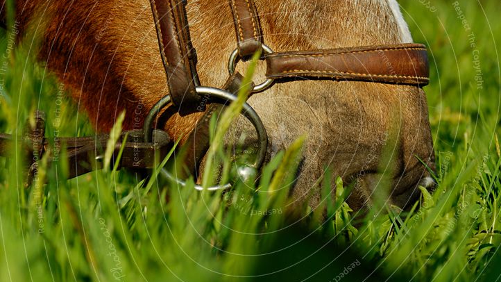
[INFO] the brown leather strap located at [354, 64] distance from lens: 28.7 inches
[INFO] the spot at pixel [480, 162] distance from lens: 34.6 inches
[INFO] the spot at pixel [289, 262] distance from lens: 25.9 inches
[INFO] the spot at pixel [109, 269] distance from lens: 24.9 inches
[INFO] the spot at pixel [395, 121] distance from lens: 29.6 inches
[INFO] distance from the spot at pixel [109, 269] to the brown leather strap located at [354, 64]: 9.1 inches
